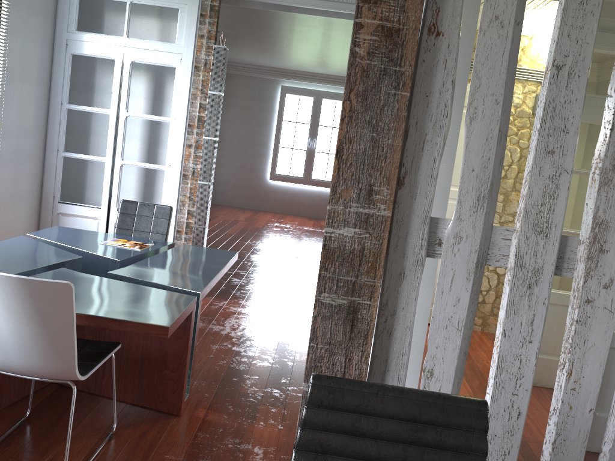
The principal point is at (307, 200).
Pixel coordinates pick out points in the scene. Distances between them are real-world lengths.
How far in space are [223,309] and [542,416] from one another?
2638mm

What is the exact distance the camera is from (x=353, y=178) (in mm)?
1466

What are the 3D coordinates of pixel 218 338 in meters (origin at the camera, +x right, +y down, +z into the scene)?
(-0.67, 1.05, 4.04)

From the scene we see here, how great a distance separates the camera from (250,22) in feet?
22.6

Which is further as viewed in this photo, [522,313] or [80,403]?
[80,403]

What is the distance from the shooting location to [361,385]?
4.05 ft

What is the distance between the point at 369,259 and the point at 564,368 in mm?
655

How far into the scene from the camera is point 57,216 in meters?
4.88

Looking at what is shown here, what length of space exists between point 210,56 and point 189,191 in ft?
3.94

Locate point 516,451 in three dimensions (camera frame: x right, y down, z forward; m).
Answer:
(0.61, 0.74, 1.56)

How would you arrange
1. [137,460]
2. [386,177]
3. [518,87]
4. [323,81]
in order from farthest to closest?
[323,81] > [518,87] > [137,460] > [386,177]

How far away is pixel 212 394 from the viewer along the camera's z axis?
10.4 feet

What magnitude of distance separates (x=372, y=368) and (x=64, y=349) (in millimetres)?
1278

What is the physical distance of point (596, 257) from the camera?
1.49 m

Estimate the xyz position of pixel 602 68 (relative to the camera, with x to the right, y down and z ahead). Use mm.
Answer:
(3579, -1609, 6447)

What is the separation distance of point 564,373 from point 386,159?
81 cm

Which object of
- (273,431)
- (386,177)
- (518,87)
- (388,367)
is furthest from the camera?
(518,87)

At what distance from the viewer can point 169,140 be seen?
186 inches

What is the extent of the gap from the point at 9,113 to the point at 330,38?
4299 millimetres

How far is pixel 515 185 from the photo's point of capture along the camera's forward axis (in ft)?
16.2

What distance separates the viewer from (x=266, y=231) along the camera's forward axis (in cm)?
897

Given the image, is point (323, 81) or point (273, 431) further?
point (323, 81)
